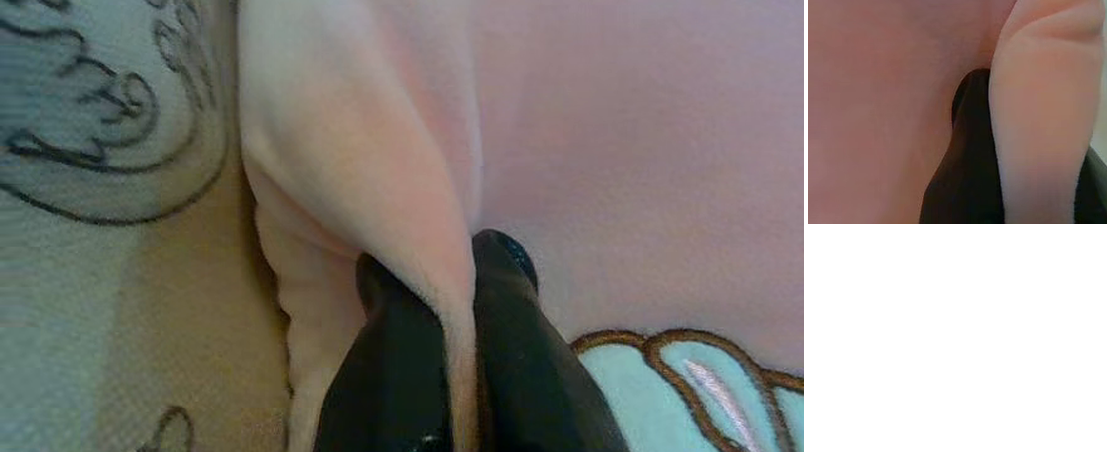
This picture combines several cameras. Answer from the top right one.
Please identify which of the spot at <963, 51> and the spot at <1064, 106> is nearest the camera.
spot at <1064, 106>

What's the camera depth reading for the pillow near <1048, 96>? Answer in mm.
66

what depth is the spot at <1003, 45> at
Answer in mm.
78

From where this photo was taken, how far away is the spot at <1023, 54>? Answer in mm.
73

